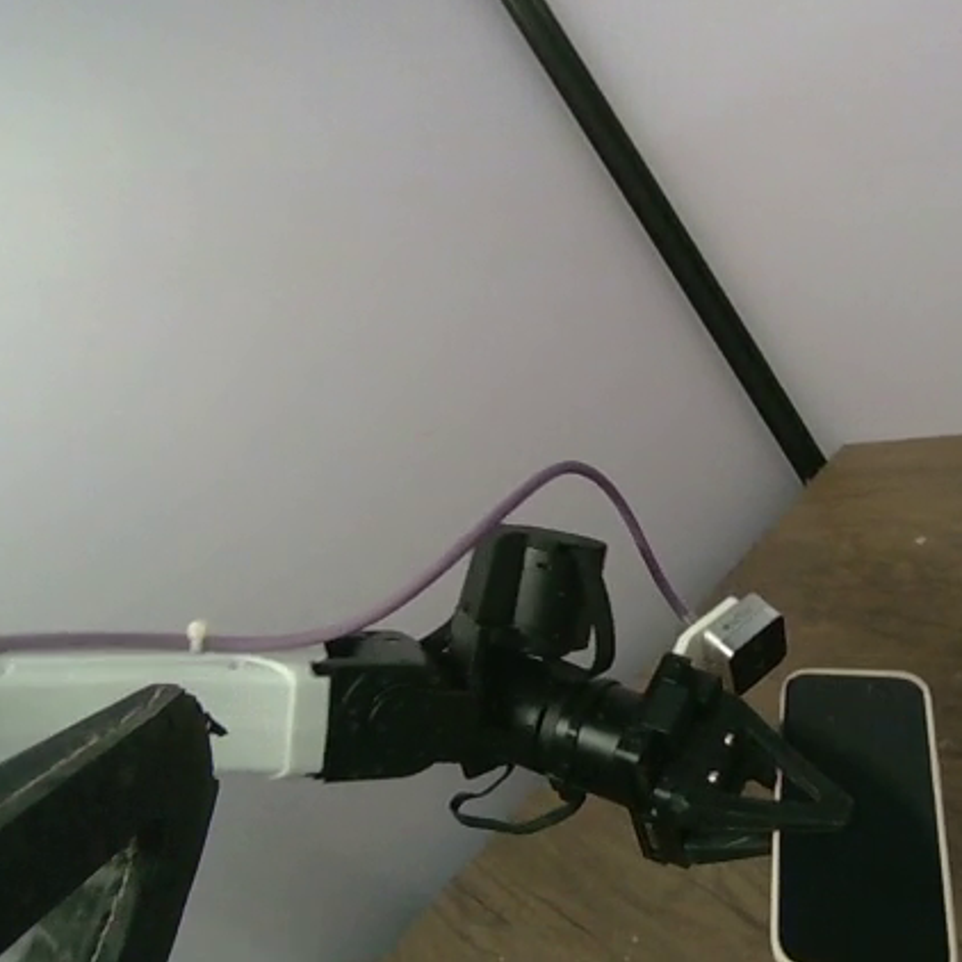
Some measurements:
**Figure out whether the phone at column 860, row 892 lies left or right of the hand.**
right

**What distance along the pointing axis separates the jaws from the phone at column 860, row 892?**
~19.2 centimetres

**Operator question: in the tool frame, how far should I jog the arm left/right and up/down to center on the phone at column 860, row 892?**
right: 10.5 centimetres, down: 27.7 centimetres

